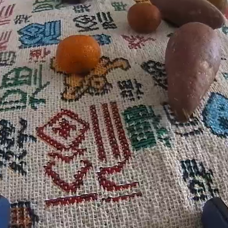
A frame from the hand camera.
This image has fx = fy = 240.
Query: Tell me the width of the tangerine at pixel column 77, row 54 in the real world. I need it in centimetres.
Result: approximately 3.3 centimetres
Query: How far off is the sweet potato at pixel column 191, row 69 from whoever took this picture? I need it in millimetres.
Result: approximately 133 millimetres
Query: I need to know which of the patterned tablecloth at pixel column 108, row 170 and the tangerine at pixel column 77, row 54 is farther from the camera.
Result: the tangerine
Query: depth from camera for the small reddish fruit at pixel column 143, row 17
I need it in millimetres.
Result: approximately 199 millimetres
